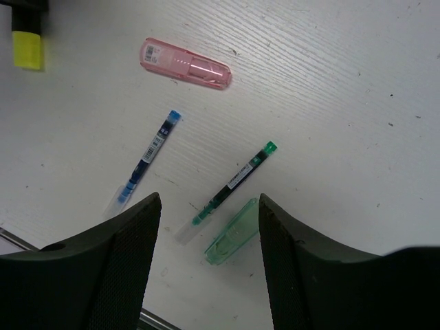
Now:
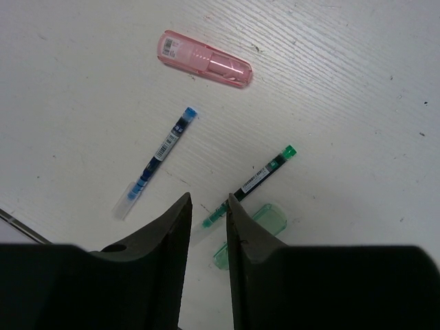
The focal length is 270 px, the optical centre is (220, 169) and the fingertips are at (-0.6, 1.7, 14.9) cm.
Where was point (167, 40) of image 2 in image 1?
[148, 47]
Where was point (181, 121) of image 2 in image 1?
[166, 124]
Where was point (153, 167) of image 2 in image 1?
[141, 169]
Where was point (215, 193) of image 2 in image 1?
[203, 191]
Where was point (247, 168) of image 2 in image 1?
[231, 166]
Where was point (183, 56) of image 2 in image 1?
[165, 62]
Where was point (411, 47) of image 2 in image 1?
[374, 45]
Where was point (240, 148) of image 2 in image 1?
[224, 146]
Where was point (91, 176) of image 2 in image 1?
[80, 182]
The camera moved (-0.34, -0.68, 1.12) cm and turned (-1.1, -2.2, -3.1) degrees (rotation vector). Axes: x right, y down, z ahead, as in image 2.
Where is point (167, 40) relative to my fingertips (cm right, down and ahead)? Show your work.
Same point in image 1: (148, 47)
Lens distortion: small
Corrected for the turn = (148, 47) rotated by (1.1, 2.2, 3.1) degrees = (165, 38)
Parallax in x = 165 - 167 = -2 px, too small to triangulate
Depth by eye: about 23.0 cm
Right of the camera = (x - centre x) * depth / focal length = (167 - 220) * 23.0 / 270 = -4.5 cm
Down from the camera = (y - centre y) * depth / focal length = (40 - 169) * 23.0 / 270 = -11.0 cm
From the fingertips = (right, down, depth) - fingertips = (-4.5, -11.0, 23.0) - (-0.6, 1.7, 14.9) = (-3.9, -12.7, 8.1) cm
Between the fingers? no
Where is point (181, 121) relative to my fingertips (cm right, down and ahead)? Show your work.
Same point in image 1: (166, 124)
Lens distortion: small
Corrected for the turn = (166, 124) rotated by (1.1, 2.2, 3.1) degrees = (179, 116)
Parallax in y = 116 - 121 = -5 px, too small to triangulate
Depth by eye: about 24.8 cm
Right of the camera = (x - centre x) * depth / focal length = (181 - 220) * 24.8 / 270 = -3.6 cm
Down from the camera = (y - centre y) * depth / focal length = (121 - 169) * 24.8 / 270 = -4.4 cm
From the fingertips = (right, down, depth) - fingertips = (-3.6, -4.4, 24.8) - (-0.6, 1.7, 14.9) = (-3.0, -6.1, 9.9) cm
Between the fingers? no
